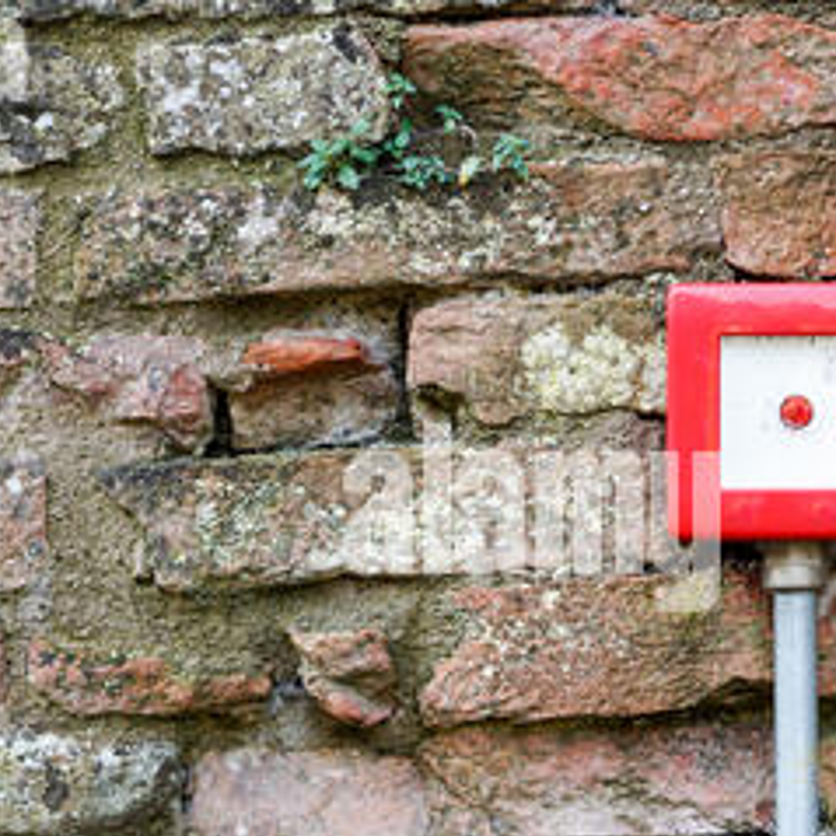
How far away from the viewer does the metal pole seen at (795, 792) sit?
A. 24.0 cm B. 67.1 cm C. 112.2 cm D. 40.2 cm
C. 112.2 cm
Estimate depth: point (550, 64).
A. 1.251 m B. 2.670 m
A. 1.251 m
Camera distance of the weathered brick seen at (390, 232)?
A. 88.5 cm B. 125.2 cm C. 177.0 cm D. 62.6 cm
B. 125.2 cm
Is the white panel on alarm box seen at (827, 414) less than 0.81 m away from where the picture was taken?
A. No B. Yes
A. No
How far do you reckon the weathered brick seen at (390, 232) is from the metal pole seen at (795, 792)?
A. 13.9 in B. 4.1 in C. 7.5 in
A. 13.9 in
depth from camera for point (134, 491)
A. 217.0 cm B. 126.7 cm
B. 126.7 cm
